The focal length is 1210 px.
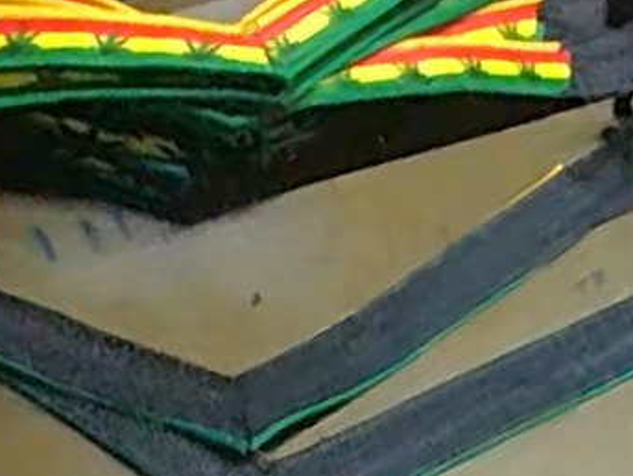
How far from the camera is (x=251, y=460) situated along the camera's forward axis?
37.4 cm

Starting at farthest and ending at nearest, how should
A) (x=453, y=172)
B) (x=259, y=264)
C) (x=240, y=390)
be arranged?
(x=453, y=172)
(x=259, y=264)
(x=240, y=390)

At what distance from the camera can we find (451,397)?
1.335 ft

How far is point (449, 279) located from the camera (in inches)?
17.33

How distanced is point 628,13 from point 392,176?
0.15 metres

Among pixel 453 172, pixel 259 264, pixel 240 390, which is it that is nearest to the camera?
pixel 240 390

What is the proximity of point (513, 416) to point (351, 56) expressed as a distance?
0.14 meters

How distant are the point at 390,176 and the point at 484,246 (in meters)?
0.05

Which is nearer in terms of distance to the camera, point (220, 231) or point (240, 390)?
point (240, 390)

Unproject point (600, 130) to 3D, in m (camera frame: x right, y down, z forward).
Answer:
(0.115, -0.044, 0.503)

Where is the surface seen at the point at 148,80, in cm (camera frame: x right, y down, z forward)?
(-5.7, -5.4, 40.9)

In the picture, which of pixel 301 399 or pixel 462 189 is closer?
pixel 301 399

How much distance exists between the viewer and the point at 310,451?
15.04 inches

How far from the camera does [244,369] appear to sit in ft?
1.32

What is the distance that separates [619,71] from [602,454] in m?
0.20

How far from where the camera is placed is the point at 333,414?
394 mm

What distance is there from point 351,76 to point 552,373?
0.422 feet

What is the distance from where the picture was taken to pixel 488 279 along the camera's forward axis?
0.45m

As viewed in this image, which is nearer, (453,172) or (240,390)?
(240,390)

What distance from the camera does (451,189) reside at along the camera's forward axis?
475mm

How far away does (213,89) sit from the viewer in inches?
16.02

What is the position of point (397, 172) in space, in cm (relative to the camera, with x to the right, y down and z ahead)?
(3.2, -2.6, 48.0)

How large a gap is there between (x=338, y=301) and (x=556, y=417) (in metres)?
0.08
